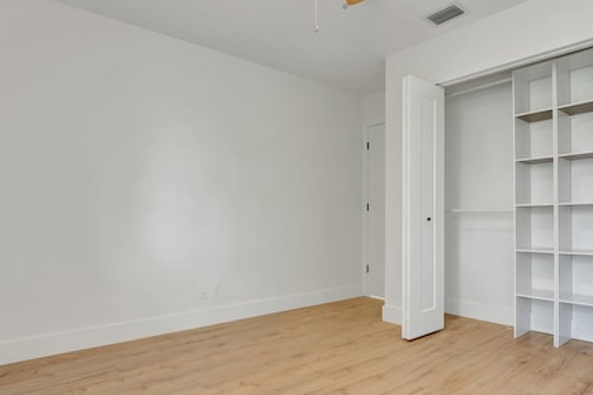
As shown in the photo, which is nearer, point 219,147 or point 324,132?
point 219,147

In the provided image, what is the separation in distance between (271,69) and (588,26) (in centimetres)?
303

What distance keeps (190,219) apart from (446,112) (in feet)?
9.61

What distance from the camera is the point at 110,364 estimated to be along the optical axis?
2948 millimetres

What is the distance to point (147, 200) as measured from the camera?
3692 mm

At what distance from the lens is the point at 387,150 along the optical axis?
161 inches

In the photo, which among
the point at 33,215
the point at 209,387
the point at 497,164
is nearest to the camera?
the point at 209,387

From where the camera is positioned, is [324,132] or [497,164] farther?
[324,132]

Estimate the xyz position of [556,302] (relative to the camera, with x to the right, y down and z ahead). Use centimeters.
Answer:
(209, 84, 290)

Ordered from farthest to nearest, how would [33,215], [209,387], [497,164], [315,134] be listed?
1. [315,134]
2. [497,164]
3. [33,215]
4. [209,387]

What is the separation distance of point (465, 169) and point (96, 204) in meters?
3.50

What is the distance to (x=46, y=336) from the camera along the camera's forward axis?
3143 mm

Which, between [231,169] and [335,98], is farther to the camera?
[335,98]

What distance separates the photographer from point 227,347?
127 inches

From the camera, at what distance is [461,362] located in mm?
2670

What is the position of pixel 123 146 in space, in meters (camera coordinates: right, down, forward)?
(-1.47, -0.43, 3.59)

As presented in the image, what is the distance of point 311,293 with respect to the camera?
4.71 metres

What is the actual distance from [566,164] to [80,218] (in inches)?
160

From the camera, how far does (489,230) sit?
3790 millimetres

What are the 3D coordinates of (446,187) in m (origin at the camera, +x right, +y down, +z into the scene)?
(1.67, -0.10, 4.18)

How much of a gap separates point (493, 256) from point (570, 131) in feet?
4.44

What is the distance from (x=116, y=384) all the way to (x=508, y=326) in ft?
10.7

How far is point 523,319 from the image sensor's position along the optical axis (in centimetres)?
327
